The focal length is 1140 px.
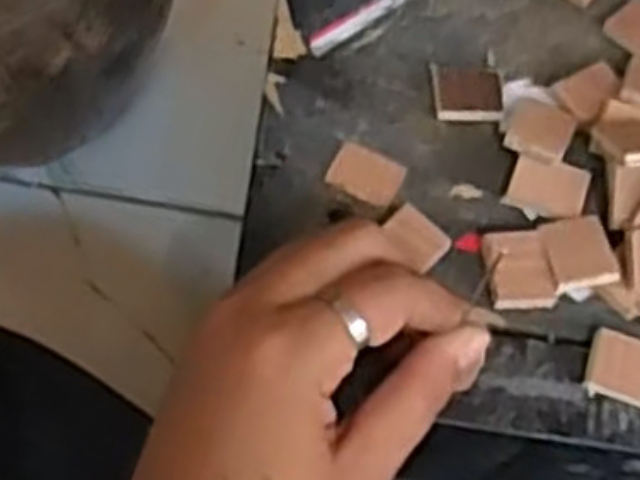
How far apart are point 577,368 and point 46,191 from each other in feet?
1.095

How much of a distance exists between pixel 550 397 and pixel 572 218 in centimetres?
6.0

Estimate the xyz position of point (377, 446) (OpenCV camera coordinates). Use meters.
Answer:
(0.015, 0.056, 0.325)

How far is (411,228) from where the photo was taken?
0.385 m

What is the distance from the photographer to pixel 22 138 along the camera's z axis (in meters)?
0.543

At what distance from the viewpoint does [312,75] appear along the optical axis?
41.8 centimetres

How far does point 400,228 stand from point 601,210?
0.069 metres

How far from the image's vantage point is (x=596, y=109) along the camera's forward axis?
411 mm

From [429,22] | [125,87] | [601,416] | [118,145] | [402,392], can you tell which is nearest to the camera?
[402,392]

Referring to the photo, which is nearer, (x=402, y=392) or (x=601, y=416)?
(x=402, y=392)

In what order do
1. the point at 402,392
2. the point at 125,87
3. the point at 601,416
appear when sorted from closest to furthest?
the point at 402,392, the point at 601,416, the point at 125,87

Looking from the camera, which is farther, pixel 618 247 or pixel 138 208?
pixel 138 208

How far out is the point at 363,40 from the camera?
1.399 ft

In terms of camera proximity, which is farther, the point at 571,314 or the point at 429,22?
the point at 429,22

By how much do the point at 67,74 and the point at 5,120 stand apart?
0.036 meters

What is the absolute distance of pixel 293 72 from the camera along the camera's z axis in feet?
1.373

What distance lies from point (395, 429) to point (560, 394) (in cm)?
7.1

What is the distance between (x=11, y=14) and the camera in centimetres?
46.7

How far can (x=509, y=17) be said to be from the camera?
0.434 metres

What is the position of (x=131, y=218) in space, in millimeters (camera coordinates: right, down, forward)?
(-101, -11, 610)

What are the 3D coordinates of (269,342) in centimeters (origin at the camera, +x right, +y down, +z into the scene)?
(-1.3, 2.7, 30.4)

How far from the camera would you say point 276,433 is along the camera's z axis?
1.001ft

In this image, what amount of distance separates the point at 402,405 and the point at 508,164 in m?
0.113
